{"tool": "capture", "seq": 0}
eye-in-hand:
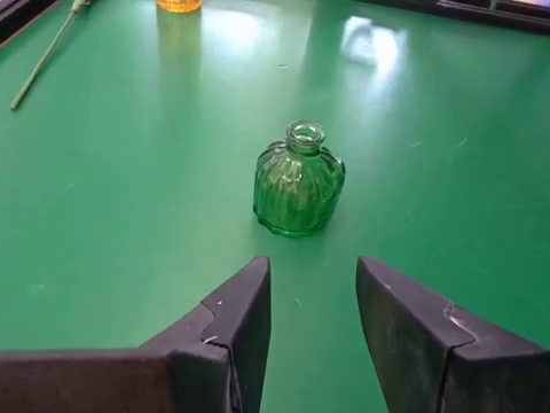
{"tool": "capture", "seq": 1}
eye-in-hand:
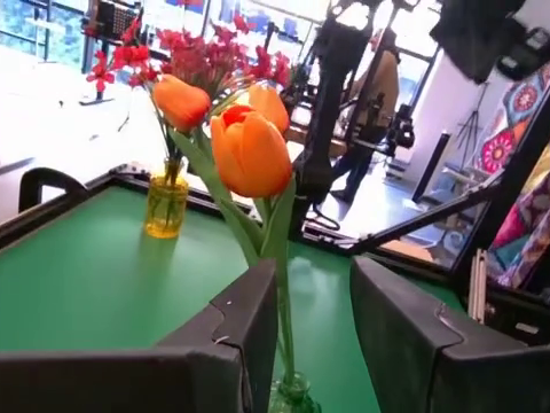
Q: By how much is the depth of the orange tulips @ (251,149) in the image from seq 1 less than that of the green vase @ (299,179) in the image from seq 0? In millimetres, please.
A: 103 mm.
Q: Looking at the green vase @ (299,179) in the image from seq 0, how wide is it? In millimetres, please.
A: Approximately 65 mm.
